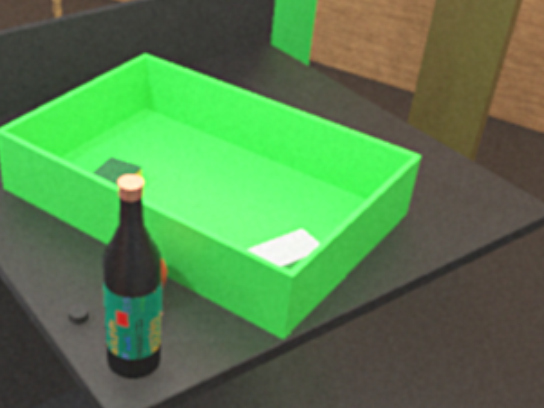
The bottle near [132, 289] is at a depth of 0.98 m.
The front-to-back separation from the surface at [150, 361] back to the surface at [290, 83] is 0.76 m.
Between the surface at [290, 83] and the surface at [261, 293], the distance is 0.79 m.
The photo places the surface at [261, 293] at a depth of 1.15 m.
